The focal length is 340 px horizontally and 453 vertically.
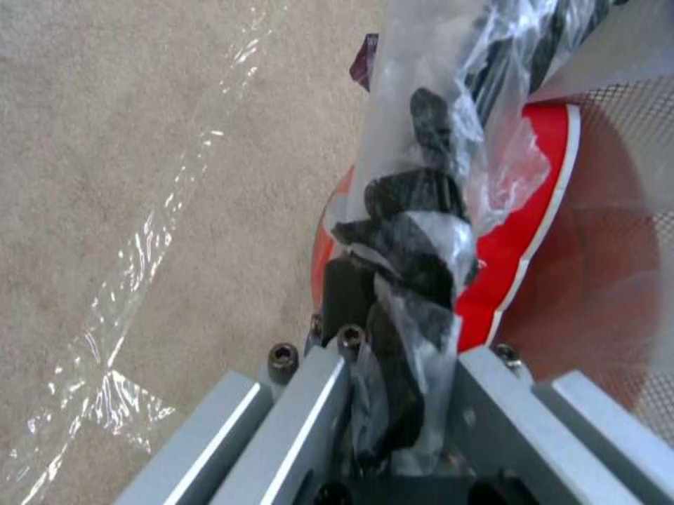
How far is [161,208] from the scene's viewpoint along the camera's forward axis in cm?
40.3

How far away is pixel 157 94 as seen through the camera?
1.381 feet

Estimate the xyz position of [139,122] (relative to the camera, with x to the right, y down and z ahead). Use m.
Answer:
(-0.235, -0.115, 0.408)

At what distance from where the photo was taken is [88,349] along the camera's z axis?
0.36m

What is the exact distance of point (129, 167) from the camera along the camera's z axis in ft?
1.30

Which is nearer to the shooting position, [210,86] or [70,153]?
[70,153]

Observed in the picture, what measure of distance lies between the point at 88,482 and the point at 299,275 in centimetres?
28.7

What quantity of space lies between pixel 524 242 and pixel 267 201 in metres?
0.33

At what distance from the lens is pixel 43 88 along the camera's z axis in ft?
1.24

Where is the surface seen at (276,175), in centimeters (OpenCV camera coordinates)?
(-7.9, -7.6, 46.5)

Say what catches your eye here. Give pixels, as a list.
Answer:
- clear liner bag (492,160)

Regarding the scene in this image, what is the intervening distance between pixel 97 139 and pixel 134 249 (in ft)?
0.34

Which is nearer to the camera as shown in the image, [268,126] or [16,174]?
[16,174]

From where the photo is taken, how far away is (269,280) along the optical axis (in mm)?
443

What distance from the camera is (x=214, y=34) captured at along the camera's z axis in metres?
0.46

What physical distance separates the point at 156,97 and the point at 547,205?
429 mm

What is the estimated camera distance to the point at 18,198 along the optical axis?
1.166 feet
